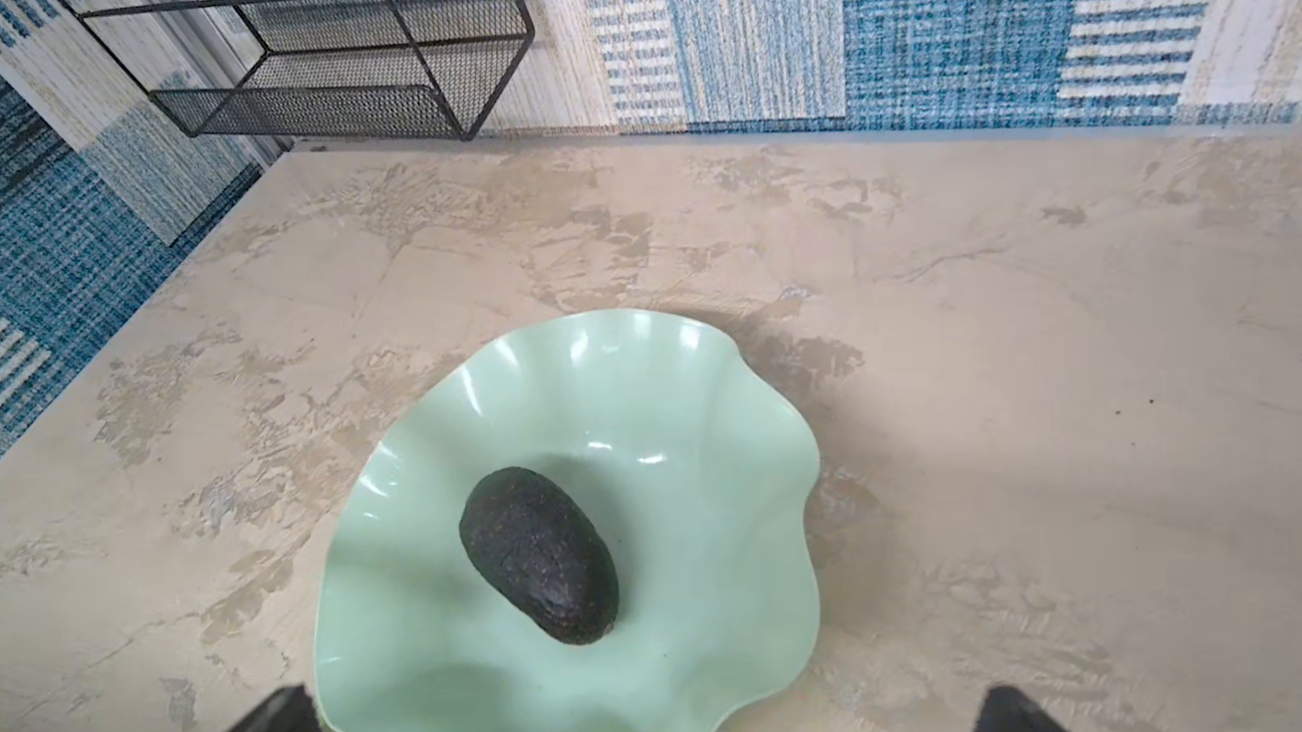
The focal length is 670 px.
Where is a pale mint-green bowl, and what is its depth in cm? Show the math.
Location: (508, 730)
Opposite edges: (323, 583), (815, 583)
Apparent span = 815 - 323 = 492 px
Actual span ≈ 21.2 cm
Distance = focal length · actual span / apparent span = 670 · 21.2 / 492 = 28.9 cm
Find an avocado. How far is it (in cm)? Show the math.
Location: (541, 556)
Opposite edges: (476, 486), (613, 623)
Apparent span = √((613 - 476)² + (623 - 486)²) = 194 px
Actual span ≈ 8.9 cm
Distance = focal length · actual span / apparent span = 670 · 8.9 / 194 = 30.7 cm
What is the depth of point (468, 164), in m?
0.610
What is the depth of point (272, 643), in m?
0.363
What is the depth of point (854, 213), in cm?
44.1
